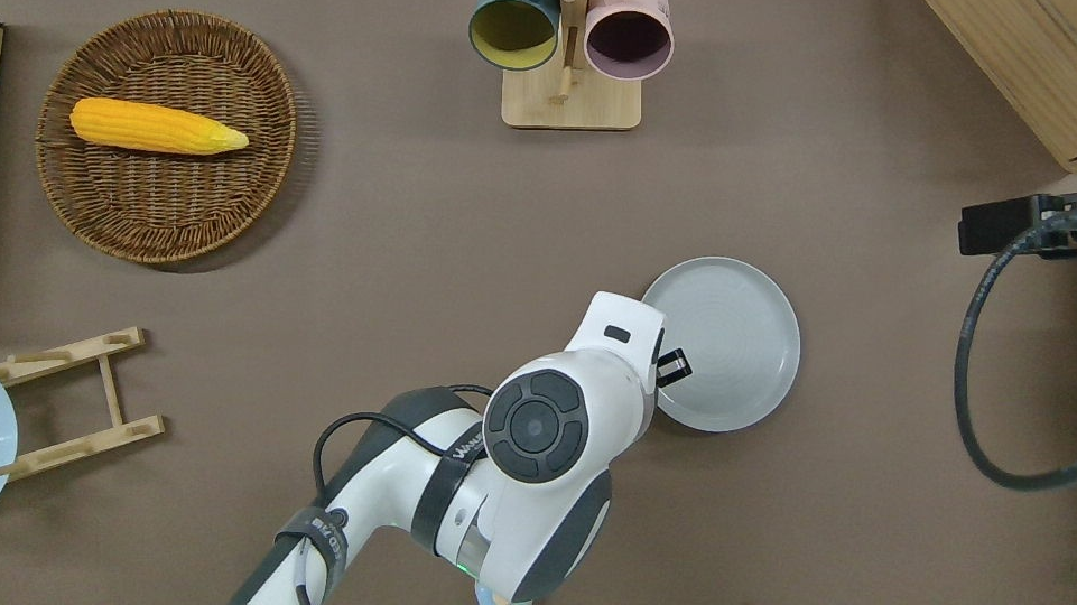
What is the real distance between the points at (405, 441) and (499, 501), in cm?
8.9
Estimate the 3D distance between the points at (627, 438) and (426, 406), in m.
0.152
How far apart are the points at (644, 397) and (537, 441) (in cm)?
14.6
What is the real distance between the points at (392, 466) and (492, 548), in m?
0.089
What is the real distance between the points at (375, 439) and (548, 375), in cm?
14.3
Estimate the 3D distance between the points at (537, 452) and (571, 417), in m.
0.030
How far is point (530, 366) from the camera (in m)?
0.515
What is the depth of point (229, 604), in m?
0.439
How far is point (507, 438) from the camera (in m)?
0.493
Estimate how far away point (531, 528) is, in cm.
50.7
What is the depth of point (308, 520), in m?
0.492
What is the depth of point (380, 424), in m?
0.558
